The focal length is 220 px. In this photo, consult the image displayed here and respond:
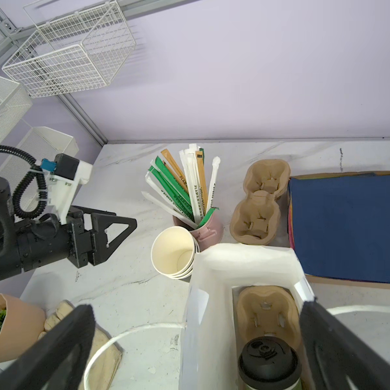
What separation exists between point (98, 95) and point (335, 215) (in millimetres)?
764

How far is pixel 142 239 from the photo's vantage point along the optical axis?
2.024 feet

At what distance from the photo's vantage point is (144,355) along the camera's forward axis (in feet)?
1.552

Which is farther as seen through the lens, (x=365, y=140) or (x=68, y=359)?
(x=365, y=140)

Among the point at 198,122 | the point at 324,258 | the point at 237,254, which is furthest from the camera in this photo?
the point at 198,122

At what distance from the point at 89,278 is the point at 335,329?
25.76 inches

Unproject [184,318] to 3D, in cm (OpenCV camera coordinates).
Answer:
(-1.1, 12.9, 24.8)

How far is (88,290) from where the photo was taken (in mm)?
592

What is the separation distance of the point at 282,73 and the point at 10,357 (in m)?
0.874

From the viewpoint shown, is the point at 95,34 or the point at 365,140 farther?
the point at 365,140

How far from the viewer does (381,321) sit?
1.265 feet

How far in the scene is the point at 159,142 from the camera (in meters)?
0.807

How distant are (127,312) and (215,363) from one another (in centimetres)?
31.1

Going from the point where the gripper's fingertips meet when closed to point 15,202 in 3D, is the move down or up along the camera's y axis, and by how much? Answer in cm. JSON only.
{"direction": "up", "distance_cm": 4.0}

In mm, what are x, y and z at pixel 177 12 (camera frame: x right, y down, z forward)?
(-37, -360, 455)

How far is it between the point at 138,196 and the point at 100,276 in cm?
24.1

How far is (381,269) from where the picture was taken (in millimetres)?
378

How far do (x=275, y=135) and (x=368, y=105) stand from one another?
0.223 meters

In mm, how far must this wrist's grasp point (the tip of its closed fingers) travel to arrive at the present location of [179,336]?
443

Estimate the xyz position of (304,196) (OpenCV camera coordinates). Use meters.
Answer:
(0.239, 0.002, 0.477)

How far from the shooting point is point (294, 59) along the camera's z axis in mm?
469

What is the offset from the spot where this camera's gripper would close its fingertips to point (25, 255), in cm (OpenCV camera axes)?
(-20.8, 2.0, 17.3)

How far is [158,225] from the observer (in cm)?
62.3

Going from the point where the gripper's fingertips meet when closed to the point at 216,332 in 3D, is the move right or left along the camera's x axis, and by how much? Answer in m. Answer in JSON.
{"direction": "right", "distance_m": 0.029}

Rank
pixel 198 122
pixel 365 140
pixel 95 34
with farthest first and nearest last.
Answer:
pixel 198 122 → pixel 365 140 → pixel 95 34

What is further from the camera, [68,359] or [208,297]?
[208,297]

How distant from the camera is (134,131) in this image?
0.836 metres
